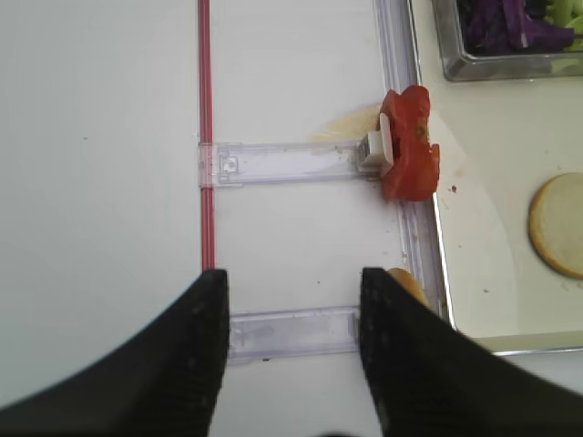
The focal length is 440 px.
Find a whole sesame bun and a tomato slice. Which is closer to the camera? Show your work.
Whole sesame bun: pixel (556, 218), depth ≈ 36.6 cm
Tomato slice: pixel (412, 179), depth ≈ 32.9 cm
Compare the depths: 32.9 < 36.6
Closer to the camera: tomato slice
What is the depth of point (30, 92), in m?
0.385
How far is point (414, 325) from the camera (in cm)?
8.6
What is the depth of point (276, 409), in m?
0.341
